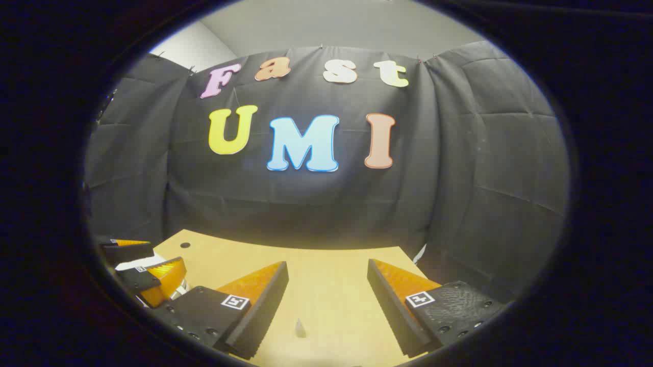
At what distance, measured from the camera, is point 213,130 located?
0.759 metres

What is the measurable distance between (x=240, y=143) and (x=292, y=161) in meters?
0.323

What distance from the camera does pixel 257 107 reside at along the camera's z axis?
2.507 ft

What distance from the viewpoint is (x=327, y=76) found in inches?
30.05

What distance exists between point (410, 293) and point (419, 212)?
2.693 feet

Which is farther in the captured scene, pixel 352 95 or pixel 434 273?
pixel 352 95

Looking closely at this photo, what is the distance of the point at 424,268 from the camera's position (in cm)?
68.8

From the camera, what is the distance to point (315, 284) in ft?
1.375

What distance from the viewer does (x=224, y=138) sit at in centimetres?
76.6

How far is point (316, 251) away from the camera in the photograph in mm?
621

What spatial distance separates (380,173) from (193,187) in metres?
1.096

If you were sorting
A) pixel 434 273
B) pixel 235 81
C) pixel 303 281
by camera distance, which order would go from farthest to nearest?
pixel 235 81
pixel 434 273
pixel 303 281

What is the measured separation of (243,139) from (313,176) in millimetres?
455

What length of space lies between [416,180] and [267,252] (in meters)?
0.797

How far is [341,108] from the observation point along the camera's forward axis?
2.517 feet

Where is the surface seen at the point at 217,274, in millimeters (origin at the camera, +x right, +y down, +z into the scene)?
(-363, 330, 381)

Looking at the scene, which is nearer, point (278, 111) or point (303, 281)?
point (303, 281)

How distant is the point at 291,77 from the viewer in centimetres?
75.7

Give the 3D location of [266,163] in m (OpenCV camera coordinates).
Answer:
(-0.301, -0.139, 0.776)

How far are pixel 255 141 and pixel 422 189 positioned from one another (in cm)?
91.8

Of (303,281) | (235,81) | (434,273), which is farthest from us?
(235,81)

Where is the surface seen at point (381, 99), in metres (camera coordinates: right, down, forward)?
(0.310, -0.570, 0.766)
